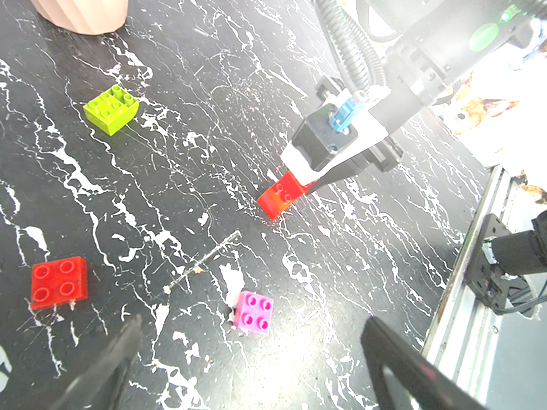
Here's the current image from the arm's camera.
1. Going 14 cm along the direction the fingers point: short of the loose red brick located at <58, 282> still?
No.
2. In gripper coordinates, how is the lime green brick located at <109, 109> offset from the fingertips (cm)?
I'd say 15.8 cm left, 5.8 cm up and 20.8 cm forward.
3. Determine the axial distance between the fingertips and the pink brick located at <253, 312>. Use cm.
About 9.2 cm along the axis.
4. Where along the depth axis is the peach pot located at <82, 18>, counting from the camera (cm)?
Approximately 27.8 cm.
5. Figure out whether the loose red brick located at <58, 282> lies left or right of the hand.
From what I can see, left.
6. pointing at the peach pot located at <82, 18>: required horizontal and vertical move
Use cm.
Move 20.7 cm left and 14.8 cm up to align with the peach pot located at <82, 18>.
